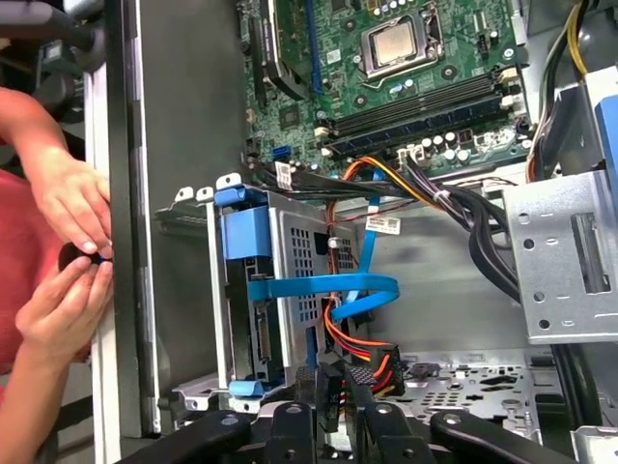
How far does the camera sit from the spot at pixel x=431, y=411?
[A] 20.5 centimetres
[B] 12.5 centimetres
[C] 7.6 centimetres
A
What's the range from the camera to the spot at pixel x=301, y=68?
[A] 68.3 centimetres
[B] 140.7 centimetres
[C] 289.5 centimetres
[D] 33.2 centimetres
D
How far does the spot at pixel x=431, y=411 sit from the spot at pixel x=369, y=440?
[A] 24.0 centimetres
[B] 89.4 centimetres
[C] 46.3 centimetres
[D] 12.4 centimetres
D
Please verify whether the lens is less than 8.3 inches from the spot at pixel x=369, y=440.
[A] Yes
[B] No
A
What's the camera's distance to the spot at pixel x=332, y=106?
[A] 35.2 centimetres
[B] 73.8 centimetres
A
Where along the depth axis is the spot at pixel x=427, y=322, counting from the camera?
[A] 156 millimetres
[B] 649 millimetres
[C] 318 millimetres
C
